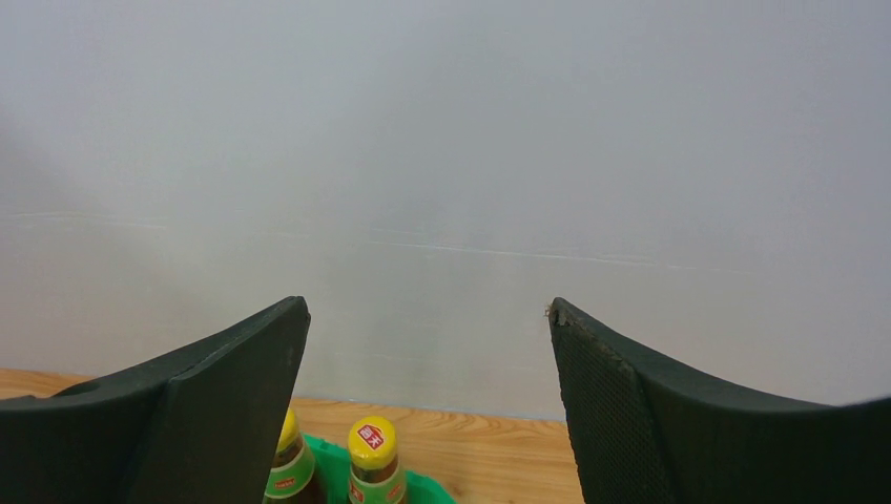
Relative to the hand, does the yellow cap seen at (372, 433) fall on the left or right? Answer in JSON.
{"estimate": "left"}
